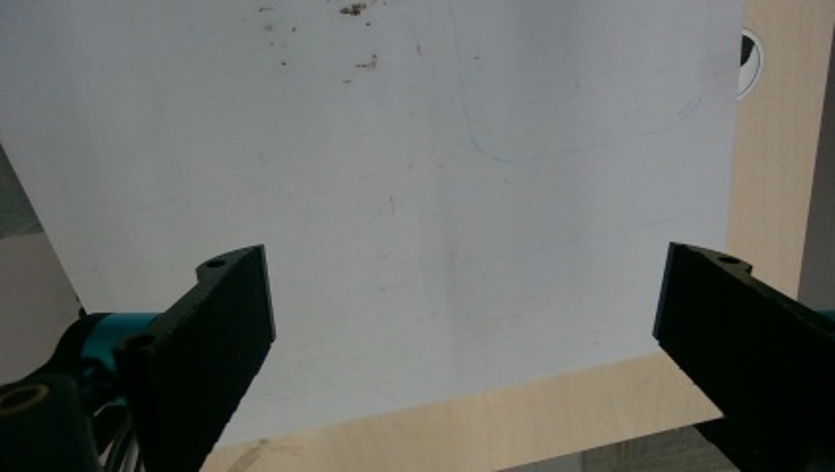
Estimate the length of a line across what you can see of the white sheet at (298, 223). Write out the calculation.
Real size ≈ 51.6 cm
Edge pixels: (42, 223), (725, 223)
Apparent size = 725 - 42 = 683 px
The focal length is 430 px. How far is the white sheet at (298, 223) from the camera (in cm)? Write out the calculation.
Distance from the camera = focal length × real size / apparent size = 430 × 51.6 / 683 = 32.5 cm
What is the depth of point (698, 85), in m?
0.31
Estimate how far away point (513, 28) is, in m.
0.28
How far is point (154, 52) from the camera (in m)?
0.27
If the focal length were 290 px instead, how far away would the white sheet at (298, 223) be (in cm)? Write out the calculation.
Distance from the camera = focal length × real size / apparent size = 290 × 51.6 / 683 = 21.9 cm
